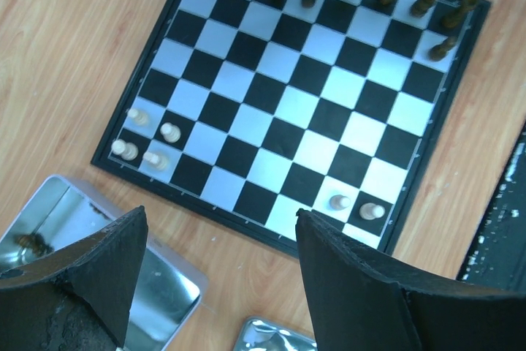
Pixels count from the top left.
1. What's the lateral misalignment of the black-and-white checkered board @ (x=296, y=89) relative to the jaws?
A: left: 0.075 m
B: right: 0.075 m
B: right: 0.075 m
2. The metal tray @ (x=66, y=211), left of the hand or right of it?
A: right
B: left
B: left
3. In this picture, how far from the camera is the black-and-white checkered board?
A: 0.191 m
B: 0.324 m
B: 0.324 m
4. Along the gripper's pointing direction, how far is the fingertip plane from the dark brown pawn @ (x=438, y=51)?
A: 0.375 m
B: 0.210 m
B: 0.210 m
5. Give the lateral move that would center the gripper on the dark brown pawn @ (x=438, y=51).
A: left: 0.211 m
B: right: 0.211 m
B: right: 0.211 m
